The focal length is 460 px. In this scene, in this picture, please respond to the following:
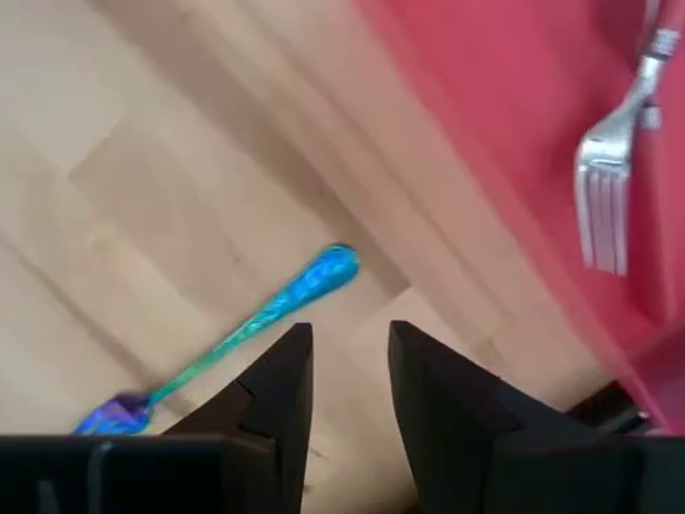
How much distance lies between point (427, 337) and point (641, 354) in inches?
8.27

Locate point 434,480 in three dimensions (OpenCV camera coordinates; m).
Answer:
(0.015, 0.038, 0.079)

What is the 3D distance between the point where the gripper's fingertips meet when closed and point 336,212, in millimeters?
121

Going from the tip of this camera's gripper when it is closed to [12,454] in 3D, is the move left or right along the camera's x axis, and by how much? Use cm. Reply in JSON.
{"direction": "left", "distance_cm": 2.7}

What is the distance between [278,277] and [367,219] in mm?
53

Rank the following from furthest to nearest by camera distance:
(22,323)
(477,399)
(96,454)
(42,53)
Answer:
(22,323)
(42,53)
(477,399)
(96,454)

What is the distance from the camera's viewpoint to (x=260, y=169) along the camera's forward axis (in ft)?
0.709

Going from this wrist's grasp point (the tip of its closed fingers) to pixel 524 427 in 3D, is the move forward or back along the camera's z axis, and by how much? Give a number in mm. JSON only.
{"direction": "back", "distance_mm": 48}

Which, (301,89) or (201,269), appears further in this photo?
(201,269)

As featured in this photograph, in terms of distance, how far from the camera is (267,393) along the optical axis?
0.068 m

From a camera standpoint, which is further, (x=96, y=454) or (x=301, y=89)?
(x=301, y=89)

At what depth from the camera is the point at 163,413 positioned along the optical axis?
0.249 meters

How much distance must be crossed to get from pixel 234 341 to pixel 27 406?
0.125 metres

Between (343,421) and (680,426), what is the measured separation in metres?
0.163

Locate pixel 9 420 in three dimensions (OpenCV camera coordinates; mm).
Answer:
(-187, 92, 245)

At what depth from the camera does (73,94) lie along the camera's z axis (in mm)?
202

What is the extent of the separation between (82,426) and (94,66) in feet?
0.620

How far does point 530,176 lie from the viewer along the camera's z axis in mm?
224

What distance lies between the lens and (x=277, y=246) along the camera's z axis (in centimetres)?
22.6

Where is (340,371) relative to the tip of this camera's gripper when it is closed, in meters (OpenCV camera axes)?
(-0.004, 0.042, 0.138)

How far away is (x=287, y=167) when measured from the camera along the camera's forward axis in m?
0.216

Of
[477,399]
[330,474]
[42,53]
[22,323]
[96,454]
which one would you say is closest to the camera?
[96,454]

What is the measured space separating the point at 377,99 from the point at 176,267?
12.6cm

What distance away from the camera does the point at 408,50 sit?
20.5 centimetres

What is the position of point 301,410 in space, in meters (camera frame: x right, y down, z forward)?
(-0.007, 0.026, 0.079)

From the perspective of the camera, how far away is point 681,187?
226 mm

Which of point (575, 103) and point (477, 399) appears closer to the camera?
point (477, 399)
